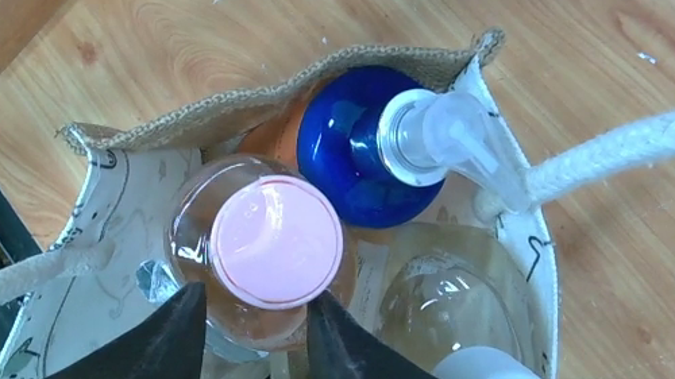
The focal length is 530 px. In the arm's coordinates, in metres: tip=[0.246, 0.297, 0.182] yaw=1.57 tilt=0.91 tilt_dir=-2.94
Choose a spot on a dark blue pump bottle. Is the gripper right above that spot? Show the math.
Dark blue pump bottle: pixel (338, 146)
Spot straight below the gripper: (255, 296)
Gap right in the picture ≈ 0.020 m
Gap up in the picture ≈ 0.046 m
Picture right, in the arm's axes = (cos(yaw), sin(yaw)) = (cos(1.57), sin(1.57)) = (0.001, 1.000)
Picture up, in the arm's axes = (-sin(yaw), cos(yaw)) = (-1.000, 0.001)
Move = gap right × picture right + gap up × picture up = 0.020 × (0.001, 1.000) + 0.046 × (-1.000, 0.001) = (-0.046, 0.020) m
Goal = tip + move = (0.246, 0.297) + (-0.046, 0.020) = (0.200, 0.317) m
Distance to move = √((-0.046)² + 0.020²) = 0.050 m
Lined up (within 0.02 m)? 0.050 ≥ 0.02, so no
